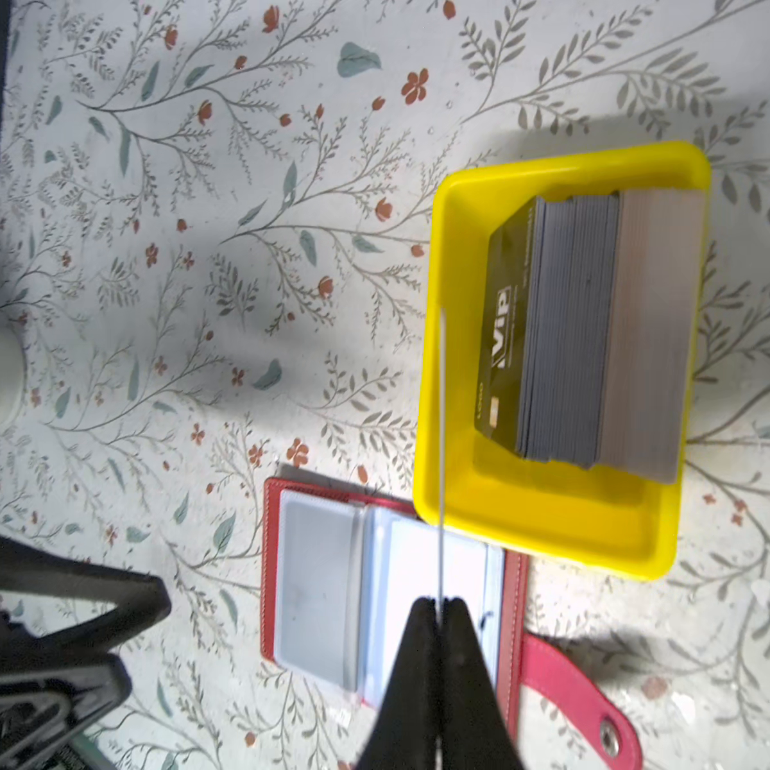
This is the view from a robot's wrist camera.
How deep is the small yellow plastic tray at 598,517 relative to the fingertips, in the gripper's pointing direction? Tell me briefly. 6.6 centimeters forward.
Find the gripper displacement, left-right and up-down in the camera view, that aligns it with the red card holder at 534,664. Tell me briefly. 3.8 centimeters right and 10.2 centimeters down in the gripper's frame.
How far do I need to slide sideways to line up with the small yellow plastic tray at 598,517? Tell me briefly. Looks like 5.9 centimeters right.
Along the approach vector, what's the offset from the TCP to the red card holder at 534,664? Tell me briefly. Approx. 5.6 centimeters.
